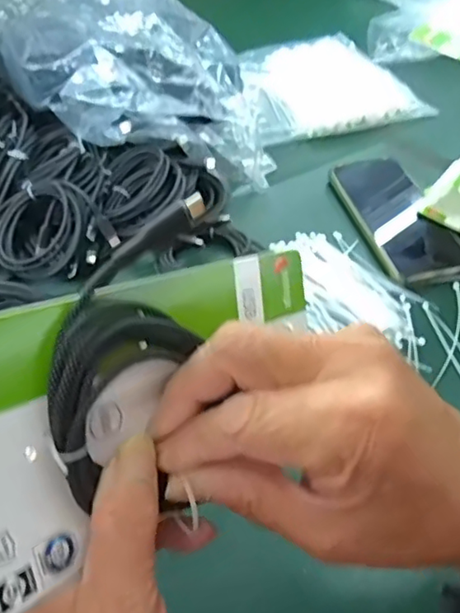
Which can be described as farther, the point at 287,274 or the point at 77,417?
the point at 287,274

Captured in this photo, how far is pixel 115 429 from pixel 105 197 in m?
0.38

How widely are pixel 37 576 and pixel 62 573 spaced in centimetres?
1.0

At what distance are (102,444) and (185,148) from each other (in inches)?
15.66

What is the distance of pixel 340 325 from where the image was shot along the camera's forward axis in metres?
0.49

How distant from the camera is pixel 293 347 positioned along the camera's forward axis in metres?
0.21

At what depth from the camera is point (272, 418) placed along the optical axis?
7.76 inches

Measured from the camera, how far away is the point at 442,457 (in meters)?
0.21

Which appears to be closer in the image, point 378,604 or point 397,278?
point 378,604

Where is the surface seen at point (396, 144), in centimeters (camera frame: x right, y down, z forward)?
(18.2, -17.6, 66.3)

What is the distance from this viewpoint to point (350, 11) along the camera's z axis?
2.889 feet

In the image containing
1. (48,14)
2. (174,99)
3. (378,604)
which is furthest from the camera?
(48,14)

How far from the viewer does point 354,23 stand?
0.86m

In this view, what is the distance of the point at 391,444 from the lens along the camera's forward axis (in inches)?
7.54

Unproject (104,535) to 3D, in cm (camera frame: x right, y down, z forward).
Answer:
(-4.4, 8.0, 20.2)

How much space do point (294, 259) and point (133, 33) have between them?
30.3 centimetres

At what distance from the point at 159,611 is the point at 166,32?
17.69 inches

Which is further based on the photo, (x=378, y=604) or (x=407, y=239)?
(x=407, y=239)

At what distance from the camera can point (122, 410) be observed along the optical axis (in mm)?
230

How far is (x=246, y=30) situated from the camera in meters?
0.96

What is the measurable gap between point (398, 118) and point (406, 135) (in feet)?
0.08

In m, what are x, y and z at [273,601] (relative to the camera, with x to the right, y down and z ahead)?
(0.026, 0.180, 0.355)

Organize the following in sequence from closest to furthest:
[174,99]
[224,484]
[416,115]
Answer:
[224,484] < [174,99] < [416,115]
